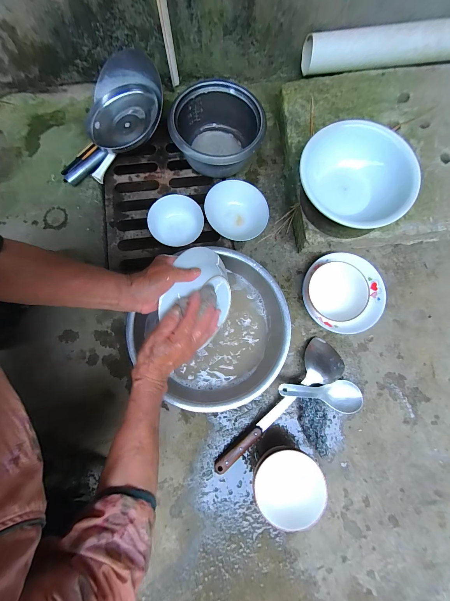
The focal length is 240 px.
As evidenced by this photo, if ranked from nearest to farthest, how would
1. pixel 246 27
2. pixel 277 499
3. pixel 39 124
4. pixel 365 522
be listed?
pixel 277 499 → pixel 365 522 → pixel 246 27 → pixel 39 124

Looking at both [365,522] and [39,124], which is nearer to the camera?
[365,522]

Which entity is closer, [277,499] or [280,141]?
[277,499]

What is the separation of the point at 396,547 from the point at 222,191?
0.844m

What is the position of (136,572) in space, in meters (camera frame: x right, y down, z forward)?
(-0.088, 0.270, 0.242)

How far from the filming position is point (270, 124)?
0.676 m

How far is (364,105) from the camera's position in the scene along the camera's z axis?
61.5 cm

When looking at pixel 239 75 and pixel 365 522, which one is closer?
pixel 365 522

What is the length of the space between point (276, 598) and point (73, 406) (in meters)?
0.556

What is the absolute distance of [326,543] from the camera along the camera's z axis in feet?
1.610

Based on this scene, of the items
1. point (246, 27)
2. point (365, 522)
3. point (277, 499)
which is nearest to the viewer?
point (277, 499)

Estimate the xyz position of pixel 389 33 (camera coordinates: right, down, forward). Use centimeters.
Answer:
(39.0, -63.1, 57.7)

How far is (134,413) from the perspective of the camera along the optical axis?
1.036ft

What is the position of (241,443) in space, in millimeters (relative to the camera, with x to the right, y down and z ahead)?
(35, 298, 507)

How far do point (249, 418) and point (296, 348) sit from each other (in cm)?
18.7

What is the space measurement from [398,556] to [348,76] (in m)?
1.098

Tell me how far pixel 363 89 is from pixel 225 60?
364 millimetres

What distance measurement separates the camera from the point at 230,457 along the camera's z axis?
1.657 feet

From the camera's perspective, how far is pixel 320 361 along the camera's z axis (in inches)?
21.39

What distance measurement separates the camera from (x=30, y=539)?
0.196m

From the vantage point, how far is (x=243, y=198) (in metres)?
0.595

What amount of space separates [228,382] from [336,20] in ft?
2.881

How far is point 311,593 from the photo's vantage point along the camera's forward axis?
0.475 metres
